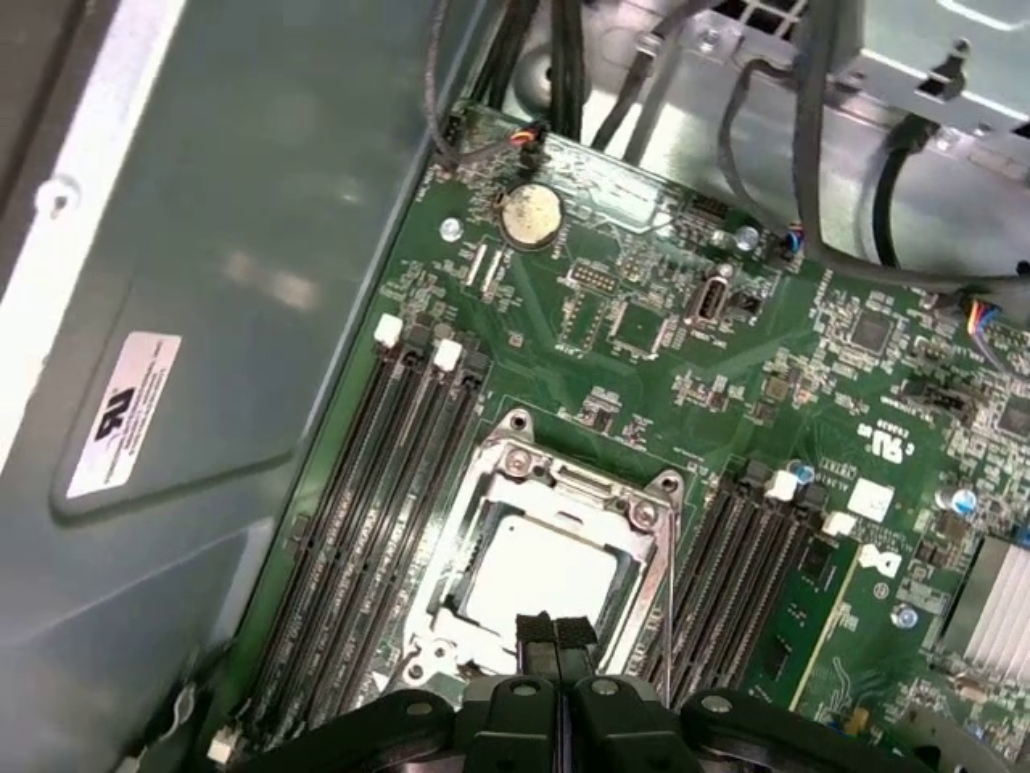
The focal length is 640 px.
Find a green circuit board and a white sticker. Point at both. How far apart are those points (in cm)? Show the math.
Green circuit board: pixel (807, 369), depth ≈ 21.8 cm
White sticker: pixel (134, 390), depth ≈ 11.1 cm
Gap in the image plane ≈ 16.7 cm
Depth gap = 21.8 − 11.1 = 10.7 cm
Straight-line distance = √(gap in the image plane² + depth gap²) = √(16.7² + 10.7²) = 19.8 cm
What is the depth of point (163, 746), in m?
0.20
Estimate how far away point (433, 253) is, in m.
0.22
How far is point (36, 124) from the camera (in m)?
0.07
